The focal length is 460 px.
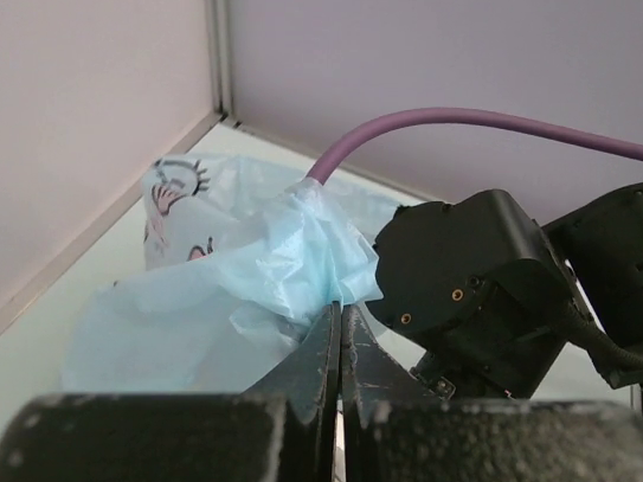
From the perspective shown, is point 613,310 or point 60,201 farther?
point 60,201

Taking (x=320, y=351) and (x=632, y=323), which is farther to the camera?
(x=632, y=323)

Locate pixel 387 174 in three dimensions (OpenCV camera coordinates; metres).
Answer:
(0.117, -0.116, 0.816)

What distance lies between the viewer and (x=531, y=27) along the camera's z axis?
0.578 metres

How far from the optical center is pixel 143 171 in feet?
2.371

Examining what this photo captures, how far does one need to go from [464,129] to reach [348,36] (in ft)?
0.724

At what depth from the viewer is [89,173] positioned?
2.017 feet

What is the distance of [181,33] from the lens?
691mm

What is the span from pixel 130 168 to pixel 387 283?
600 millimetres

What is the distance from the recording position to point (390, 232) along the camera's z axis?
0.197 m

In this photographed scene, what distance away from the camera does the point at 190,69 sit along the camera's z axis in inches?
29.16

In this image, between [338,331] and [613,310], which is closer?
[338,331]

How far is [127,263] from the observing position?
60.0 cm

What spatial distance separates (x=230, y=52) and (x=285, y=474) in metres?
0.826

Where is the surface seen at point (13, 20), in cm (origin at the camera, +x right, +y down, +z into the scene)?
(-28.6, -20.5, 45.3)

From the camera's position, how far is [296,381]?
3.40 inches

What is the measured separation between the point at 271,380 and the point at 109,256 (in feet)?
1.910

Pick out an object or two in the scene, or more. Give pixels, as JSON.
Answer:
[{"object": "bag", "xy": [235, 295]}]
